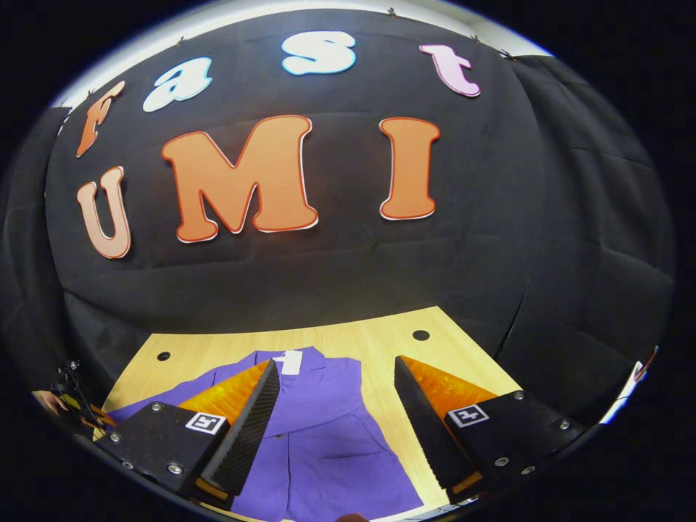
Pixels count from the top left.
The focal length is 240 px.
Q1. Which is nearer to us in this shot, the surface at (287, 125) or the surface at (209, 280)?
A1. surface at (287, 125)

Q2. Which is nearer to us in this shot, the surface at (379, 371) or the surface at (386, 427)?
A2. surface at (386, 427)

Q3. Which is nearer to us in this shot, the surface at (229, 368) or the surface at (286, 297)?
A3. surface at (229, 368)

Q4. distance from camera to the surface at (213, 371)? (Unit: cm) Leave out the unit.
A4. 47.6

